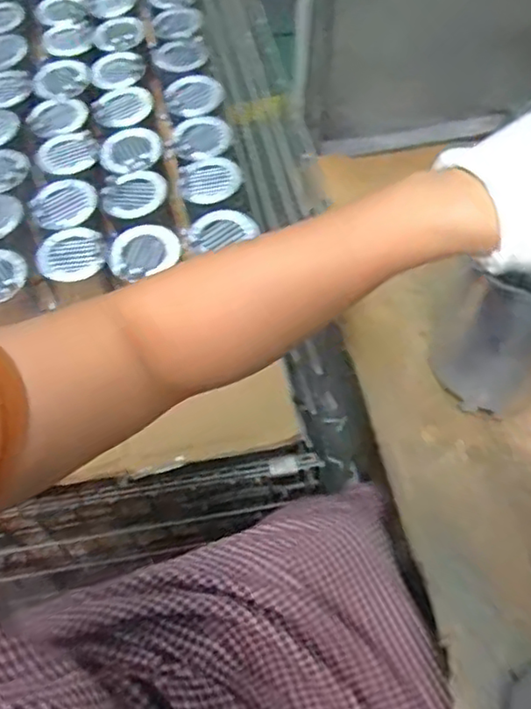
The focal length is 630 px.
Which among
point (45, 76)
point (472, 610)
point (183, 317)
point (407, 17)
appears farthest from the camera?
point (45, 76)

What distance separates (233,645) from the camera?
1.765 ft

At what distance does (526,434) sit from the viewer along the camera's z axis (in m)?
0.490

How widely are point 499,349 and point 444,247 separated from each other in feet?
0.503

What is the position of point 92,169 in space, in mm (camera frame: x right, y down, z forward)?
(-248, -266, 871)

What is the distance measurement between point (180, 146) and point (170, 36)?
0.880 ft

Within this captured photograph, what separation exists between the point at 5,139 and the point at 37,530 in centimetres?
56.8

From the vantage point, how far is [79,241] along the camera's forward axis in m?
0.811

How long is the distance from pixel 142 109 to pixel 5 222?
0.911 ft

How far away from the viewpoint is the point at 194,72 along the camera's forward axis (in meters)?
0.963

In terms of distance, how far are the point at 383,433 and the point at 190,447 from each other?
1.103 ft

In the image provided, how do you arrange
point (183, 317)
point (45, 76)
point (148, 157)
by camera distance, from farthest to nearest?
1. point (45, 76)
2. point (148, 157)
3. point (183, 317)

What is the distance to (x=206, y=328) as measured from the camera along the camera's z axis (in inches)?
14.05

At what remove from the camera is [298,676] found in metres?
0.549

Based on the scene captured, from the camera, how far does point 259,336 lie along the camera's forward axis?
1.187ft

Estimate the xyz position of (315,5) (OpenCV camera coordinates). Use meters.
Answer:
(0.041, -0.288, 0.494)

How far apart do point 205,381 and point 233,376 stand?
18 millimetres

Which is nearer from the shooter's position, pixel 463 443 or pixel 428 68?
pixel 463 443

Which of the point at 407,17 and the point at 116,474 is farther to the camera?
the point at 116,474

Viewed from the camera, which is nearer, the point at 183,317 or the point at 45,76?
the point at 183,317

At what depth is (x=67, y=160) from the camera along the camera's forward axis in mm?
889

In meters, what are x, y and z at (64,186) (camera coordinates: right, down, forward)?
(-0.284, -0.238, 0.857)

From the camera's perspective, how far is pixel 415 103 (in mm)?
649
